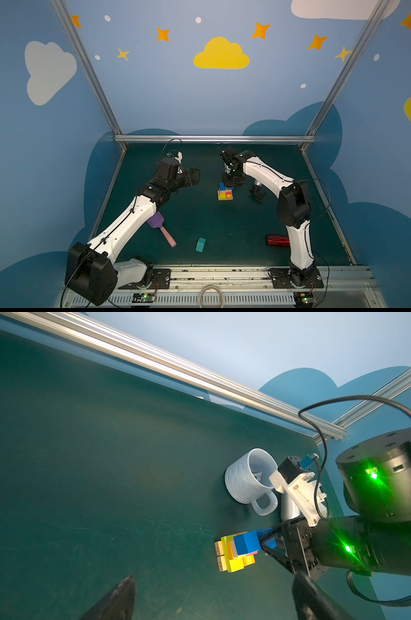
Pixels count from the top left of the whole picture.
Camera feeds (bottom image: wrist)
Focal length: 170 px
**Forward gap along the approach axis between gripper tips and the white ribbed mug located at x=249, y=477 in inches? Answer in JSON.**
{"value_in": 10.1}

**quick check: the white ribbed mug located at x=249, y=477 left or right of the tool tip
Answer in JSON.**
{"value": "right"}

